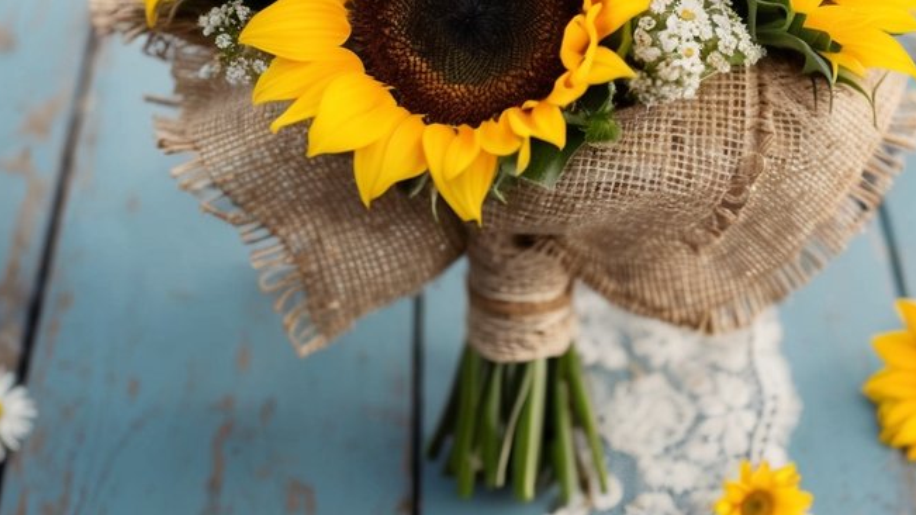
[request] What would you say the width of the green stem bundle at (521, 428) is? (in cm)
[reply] 6.7 cm
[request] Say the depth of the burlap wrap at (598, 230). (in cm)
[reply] 91.0 cm
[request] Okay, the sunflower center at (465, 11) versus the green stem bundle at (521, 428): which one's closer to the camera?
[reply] The sunflower center
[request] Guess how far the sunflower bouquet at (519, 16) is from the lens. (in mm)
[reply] 859 mm
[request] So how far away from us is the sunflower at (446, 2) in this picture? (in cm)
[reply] 86.4 cm
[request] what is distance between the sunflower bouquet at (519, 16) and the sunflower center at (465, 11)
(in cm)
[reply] 1.9 cm
